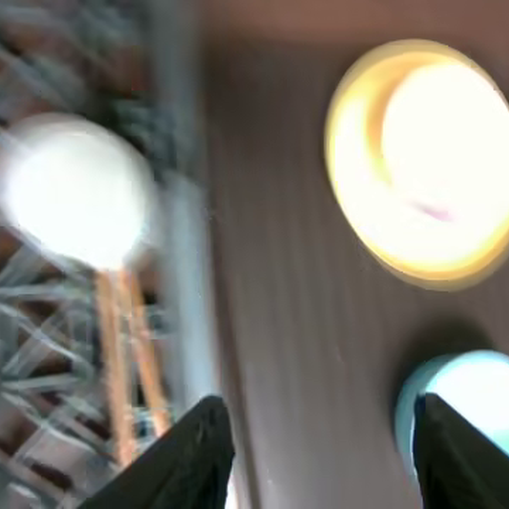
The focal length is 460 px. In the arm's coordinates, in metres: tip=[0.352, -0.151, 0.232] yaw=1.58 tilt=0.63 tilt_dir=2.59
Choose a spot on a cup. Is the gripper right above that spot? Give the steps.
Cup: at (72, 191)
Spot straight below the gripper: (190, 325)
Gap right in the image ~ -0.063 m
Gap up in the image ~ 0.070 m
Image right, in the arm's axes = (cos(yaw), sin(yaw)) = (cos(1.58), sin(1.58)) = (-0.009, 1.000)
Image up, in the arm's axes = (-sin(yaw), cos(yaw)) = (-1.000, -0.009)
Move = gap right * image right + gap up * image up = -0.063 * (-0.009, 1.000) + 0.070 * (-1.000, -0.009) = (-0.069, -0.064) m
Goal = tip + move = (0.352, -0.151) + (-0.069, -0.064) = (0.283, -0.215) m
Length of the move = sqrt((-0.069)**2 + (-0.064)**2) = 0.094 m
Lined up (within 0.02 m)? 0.094 >= 0.02, so no
